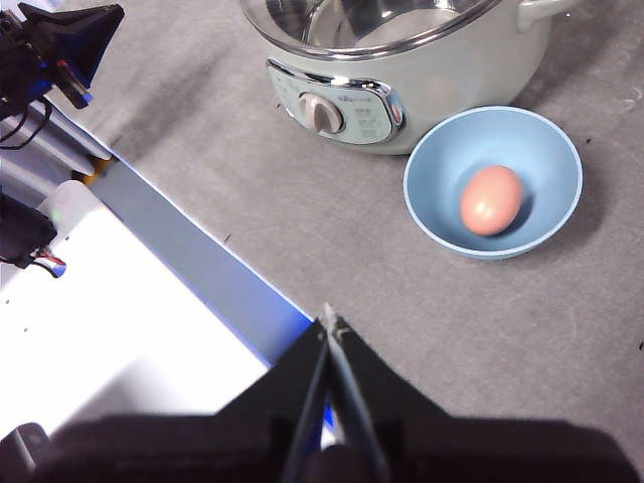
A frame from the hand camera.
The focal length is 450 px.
The span of the egg from edge to edge is 0.042 m.
From the viewpoint of this photo, the steamer is 0.315 m away.
The distance between the lens and the plate is 0.371 m.
